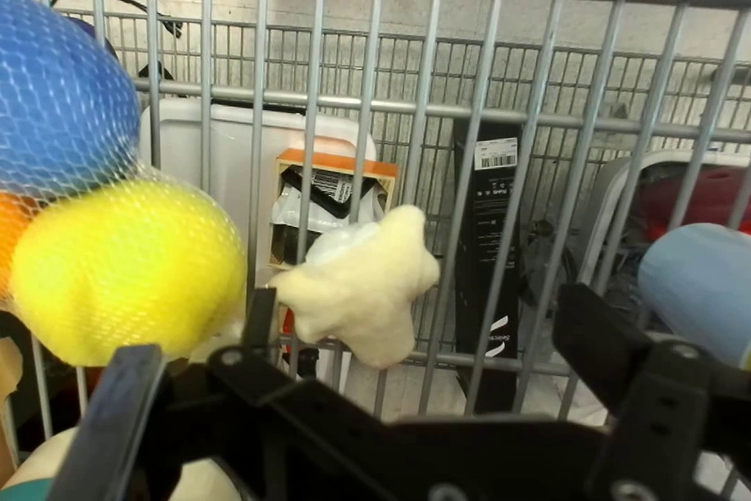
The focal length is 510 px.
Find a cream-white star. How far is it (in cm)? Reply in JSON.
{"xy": [362, 286], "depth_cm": 17.8}
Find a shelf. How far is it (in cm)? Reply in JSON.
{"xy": [393, 107], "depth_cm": 19.1}
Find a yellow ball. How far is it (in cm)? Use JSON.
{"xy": [129, 271], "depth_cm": 16.2}
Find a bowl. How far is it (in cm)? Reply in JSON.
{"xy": [40, 460], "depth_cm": 21.8}
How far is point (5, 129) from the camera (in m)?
0.144
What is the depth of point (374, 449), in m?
0.079
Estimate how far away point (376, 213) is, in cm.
55.9
